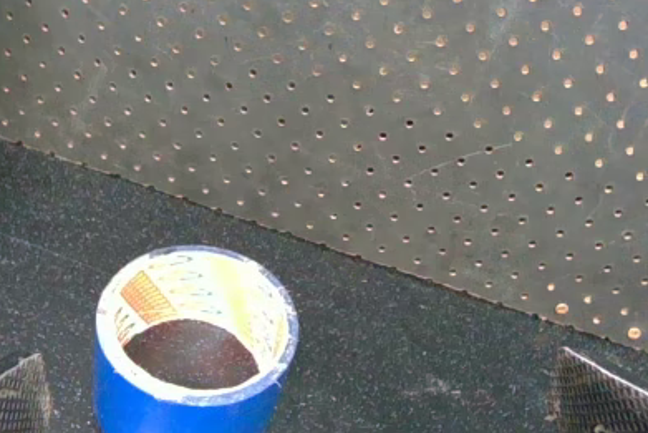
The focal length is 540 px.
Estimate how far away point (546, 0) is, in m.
0.293
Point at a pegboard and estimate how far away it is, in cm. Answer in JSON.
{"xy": [511, 103], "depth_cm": 31.9}
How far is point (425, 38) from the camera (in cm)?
31.3
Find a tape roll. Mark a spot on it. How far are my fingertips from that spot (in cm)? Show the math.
Where the fingertips would meet: pixel (302, 360), depth: about 9.9 cm
Tape roll: pixel (183, 428), depth: about 21.3 cm
Ahead = object depth - fingertip depth = 21.3 - 9.9 = 11.4 cm
Right of the fingertips: about -4.6 cm
Down from the fingertips: about 6.2 cm
Total distance = sqrt(ahead^2 + right^2 + down^2) = sqrt(11.4^2 + (-4.6)^2 + 6.2^2) = 13.8 cm
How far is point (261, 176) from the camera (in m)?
0.369
